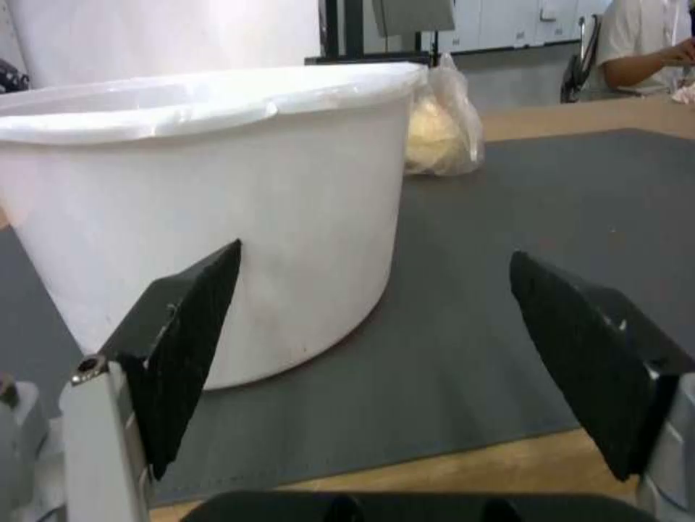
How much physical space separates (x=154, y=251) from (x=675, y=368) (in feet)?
0.448

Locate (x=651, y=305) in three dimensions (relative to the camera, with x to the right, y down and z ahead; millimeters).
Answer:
(159, 17, 181)

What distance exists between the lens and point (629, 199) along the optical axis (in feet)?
0.947

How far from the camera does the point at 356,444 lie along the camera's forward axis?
0.428ft

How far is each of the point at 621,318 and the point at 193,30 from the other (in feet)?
2.459

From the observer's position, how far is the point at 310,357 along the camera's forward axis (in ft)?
0.532

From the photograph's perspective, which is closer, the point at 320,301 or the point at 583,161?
the point at 320,301

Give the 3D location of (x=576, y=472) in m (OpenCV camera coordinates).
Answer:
(0.084, 0.058, 0.128)

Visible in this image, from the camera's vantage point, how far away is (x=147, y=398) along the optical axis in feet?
0.243

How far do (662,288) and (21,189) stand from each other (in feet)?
0.953

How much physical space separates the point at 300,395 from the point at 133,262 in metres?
0.074

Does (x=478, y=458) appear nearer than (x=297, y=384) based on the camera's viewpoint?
Yes

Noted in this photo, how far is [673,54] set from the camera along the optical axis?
151.8 centimetres

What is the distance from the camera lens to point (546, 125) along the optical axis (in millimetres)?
563

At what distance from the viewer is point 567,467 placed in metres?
0.127

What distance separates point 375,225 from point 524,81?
3.331 meters

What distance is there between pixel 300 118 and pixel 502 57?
3.248 metres

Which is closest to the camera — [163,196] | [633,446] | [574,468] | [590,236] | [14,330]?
[633,446]

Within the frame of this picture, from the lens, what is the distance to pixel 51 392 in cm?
14.8

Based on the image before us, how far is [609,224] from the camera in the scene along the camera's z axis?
0.839 ft

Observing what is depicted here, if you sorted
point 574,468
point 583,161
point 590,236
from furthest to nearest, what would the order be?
point 583,161 > point 590,236 > point 574,468

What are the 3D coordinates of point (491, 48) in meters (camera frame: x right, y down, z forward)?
(1.094, -1.212, 2.633)

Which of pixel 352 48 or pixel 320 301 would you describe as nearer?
pixel 320 301
